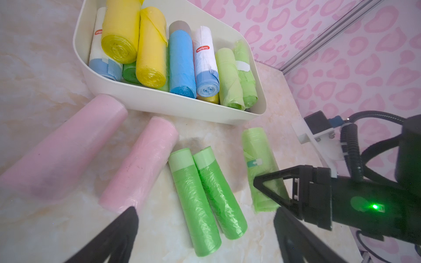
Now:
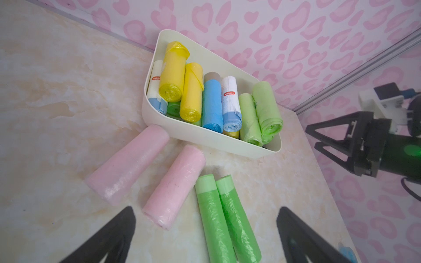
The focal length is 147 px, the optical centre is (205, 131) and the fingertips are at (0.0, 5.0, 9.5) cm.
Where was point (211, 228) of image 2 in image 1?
[190, 207]
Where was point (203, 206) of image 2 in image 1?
[179, 185]
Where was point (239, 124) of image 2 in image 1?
[216, 86]
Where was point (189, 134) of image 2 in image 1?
[153, 103]
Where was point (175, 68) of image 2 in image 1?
[120, 13]
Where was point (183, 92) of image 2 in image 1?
[138, 48]
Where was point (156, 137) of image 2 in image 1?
[106, 111]
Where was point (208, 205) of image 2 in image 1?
[184, 183]
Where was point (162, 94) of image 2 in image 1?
[108, 53]
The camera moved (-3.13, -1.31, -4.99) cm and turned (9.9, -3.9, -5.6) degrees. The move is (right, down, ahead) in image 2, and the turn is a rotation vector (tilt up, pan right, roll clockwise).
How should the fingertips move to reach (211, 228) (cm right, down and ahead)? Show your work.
Same point in image 1: (190, 207)
Lens distortion: small
Without the rotation = (190, 207) rotated by (-9.9, 3.9, 5.6) degrees = (189, 240)
Parallax in x = 189 - 211 = -22 px
Pixels from centre = 189 - 205 = -16 px
Depth = (focal length · move right - pixels from centre · move ahead) / parallax = (147 · (-3.13) - (-16) · (-4.99)) / (-22) = (-460.11 - 79.84) / (-22) = -539.95 / (-22) = 24.5 cm
Right of the camera ≈ 1.0 cm
Down from the camera ≈ 15.1 cm
Offset = (right, down, depth) - fingertips = (1.0, 15.1, 24.5) - (0.0, 5.0, 9.5) = (1.0, 10.1, 15.0) cm
If I closed now, would that point be between the fingertips? no
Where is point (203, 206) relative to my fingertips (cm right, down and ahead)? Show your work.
Same point in image 1: (179, 185)
Lens distortion: small
Without the rotation = (179, 185) rotated by (-9.9, 3.9, 5.6) degrees = (181, 213)
Parallax in x = 181 - 203 = -22 px
Pixels from centre = 181 - 205 = -24 px
Depth = (focal length · move right - pixels from centre · move ahead) / parallax = (147 · (-3.13) - (-24) · (-4.99)) / (-22) = (-460.11 - 119.76) / (-22) = -579.87 / (-22) = 26.4 cm
Right of the camera ≈ -0.4 cm
Down from the camera ≈ 12.7 cm
Offset = (right, down, depth) - fingertips = (-0.4, 12.7, 26.4) - (0.0, 5.0, 9.5) = (-0.4, 7.7, 16.9) cm
If I closed now, would that point be between the fingertips? no
